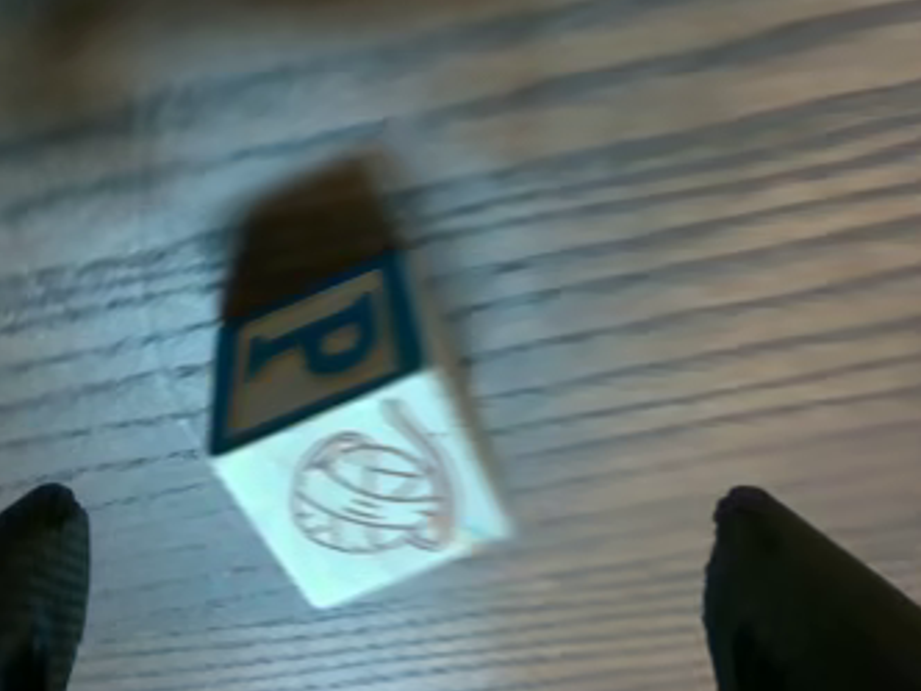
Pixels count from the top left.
* **width (the shell drawing):** 1.9 cm.
